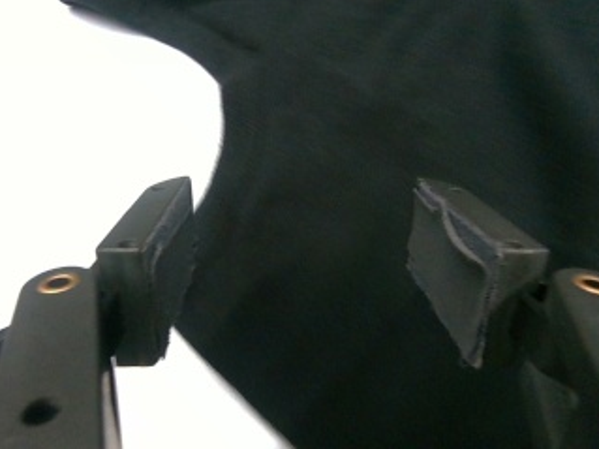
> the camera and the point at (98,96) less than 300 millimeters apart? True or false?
True.
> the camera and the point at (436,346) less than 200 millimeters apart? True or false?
True.
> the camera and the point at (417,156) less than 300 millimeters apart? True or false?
True.
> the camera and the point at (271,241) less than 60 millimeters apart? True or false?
False.
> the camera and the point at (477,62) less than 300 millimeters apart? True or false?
True.
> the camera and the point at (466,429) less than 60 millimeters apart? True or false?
False.
